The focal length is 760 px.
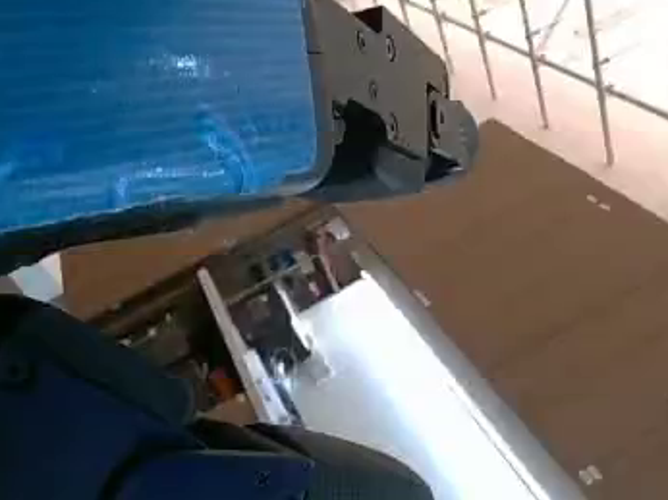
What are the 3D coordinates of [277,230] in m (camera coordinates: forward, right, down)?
(3.879, -0.290, -0.092)

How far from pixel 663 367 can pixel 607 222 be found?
77.8cm

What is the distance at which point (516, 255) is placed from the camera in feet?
9.781

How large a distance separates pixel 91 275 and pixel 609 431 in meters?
2.702

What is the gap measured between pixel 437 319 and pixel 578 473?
87.6 cm

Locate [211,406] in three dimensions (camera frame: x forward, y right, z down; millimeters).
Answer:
(2916, -479, 612)

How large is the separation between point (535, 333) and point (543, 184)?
88.6 centimetres

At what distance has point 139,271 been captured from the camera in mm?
3844

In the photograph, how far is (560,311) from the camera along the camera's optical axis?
2662 millimetres

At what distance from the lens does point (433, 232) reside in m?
3.290

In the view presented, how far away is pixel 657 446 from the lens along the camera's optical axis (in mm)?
2110

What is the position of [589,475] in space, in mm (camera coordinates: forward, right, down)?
(2117, 733, 647)

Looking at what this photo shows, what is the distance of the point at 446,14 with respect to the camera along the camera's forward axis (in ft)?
15.606

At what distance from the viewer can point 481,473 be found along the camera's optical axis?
8.373 feet

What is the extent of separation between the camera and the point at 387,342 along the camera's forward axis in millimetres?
3315

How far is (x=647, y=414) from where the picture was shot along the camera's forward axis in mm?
2208

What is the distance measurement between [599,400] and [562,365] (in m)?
0.194

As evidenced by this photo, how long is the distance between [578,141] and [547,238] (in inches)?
40.17
